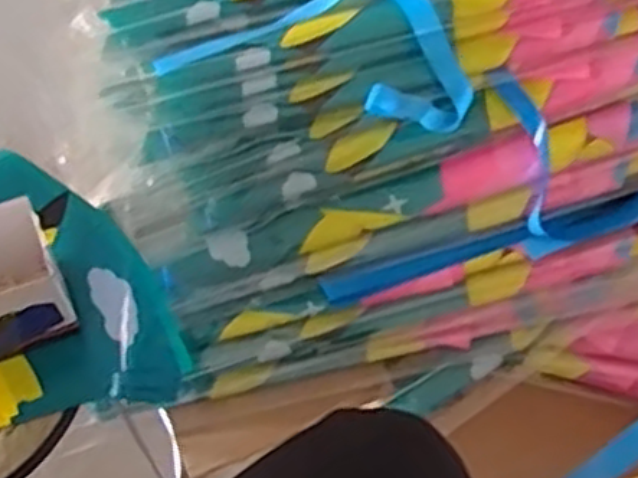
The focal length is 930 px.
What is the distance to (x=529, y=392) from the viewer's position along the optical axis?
0.896m

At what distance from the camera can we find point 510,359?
0.919m

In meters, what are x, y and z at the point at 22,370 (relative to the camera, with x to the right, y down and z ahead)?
(-0.243, 0.108, 0.746)

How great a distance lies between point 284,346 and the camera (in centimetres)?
91.0

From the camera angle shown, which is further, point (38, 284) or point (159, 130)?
point (159, 130)

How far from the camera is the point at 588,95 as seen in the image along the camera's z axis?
0.926m

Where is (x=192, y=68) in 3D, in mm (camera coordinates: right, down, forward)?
(-121, -163, 895)

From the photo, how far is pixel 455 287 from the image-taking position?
90.8 centimetres

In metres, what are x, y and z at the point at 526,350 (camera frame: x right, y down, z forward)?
(0.200, 0.108, 0.917)

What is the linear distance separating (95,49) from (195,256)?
0.241 metres

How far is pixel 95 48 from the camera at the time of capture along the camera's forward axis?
0.955m

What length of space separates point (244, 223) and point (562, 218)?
0.306 m

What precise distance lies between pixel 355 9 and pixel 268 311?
0.302 metres

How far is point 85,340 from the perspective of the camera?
0.771 metres

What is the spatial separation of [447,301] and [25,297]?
0.412 m

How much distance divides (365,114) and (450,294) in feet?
0.627

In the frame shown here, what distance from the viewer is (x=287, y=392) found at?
92.5 centimetres

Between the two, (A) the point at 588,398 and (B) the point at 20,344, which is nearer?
(B) the point at 20,344

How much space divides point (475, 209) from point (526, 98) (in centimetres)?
11.6

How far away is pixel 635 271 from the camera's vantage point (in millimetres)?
917
